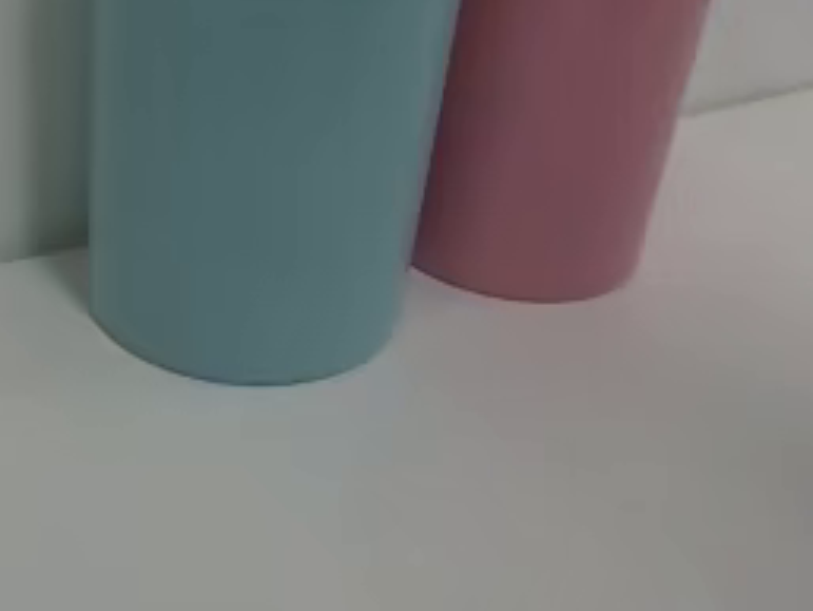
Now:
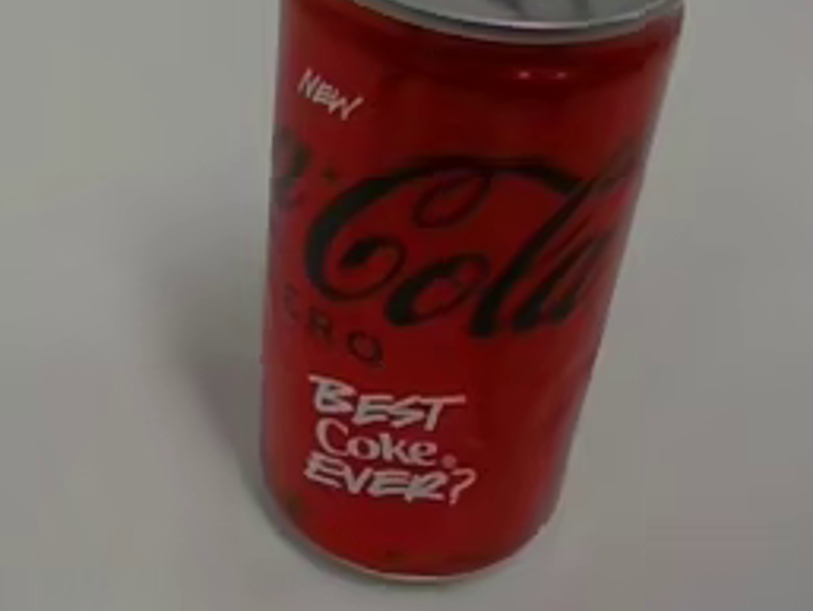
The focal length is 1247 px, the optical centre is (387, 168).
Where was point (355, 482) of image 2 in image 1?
out of view
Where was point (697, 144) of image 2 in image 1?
out of view
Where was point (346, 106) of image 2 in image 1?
out of view
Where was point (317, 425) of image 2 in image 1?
out of view
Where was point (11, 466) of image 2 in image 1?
out of view
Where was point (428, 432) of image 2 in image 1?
out of view
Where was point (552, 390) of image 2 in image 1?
out of view
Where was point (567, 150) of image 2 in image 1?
out of view
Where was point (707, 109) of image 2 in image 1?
out of view
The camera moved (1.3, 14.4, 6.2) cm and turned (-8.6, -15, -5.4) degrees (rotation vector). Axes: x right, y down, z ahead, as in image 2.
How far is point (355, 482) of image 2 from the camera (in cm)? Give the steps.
Same point in image 1: out of view, so can't triangulate
Depth by eye ≈ 18.2 cm
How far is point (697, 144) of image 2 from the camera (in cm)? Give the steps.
Same point in image 1: out of view, so can't triangulate
Depth by eye ≈ 30.4 cm
